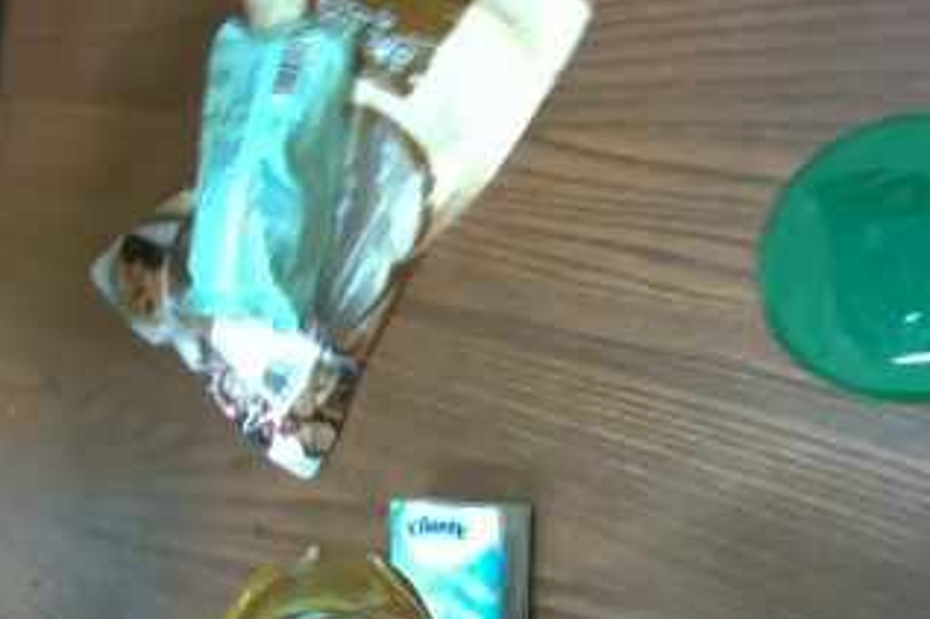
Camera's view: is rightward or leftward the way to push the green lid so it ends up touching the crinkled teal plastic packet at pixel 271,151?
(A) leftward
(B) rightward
A
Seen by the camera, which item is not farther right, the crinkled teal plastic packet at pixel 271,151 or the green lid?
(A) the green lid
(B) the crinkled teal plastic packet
B
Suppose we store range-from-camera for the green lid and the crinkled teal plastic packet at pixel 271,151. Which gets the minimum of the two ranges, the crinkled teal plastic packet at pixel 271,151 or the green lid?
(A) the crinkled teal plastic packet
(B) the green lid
B
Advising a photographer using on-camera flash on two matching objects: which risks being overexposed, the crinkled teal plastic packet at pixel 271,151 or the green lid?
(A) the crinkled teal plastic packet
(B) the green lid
B
